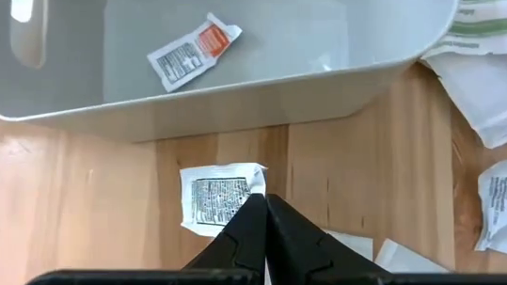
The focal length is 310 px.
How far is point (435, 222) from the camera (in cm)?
15.9
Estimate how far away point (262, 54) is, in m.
0.191
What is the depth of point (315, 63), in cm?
18.2
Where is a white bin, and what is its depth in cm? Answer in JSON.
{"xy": [329, 40], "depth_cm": 18.3}
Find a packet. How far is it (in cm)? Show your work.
Position in the image: (182, 60)
Endpoints: (159, 75), (231, 25)
Apparent span = √((231 − 159)² + (75 − 25)²) = 88 px
Real span ≈ 5.7 cm
Distance = focal length × real span ÷ apparent span = 310 × 5.7 ÷ 88 = 20.1 cm
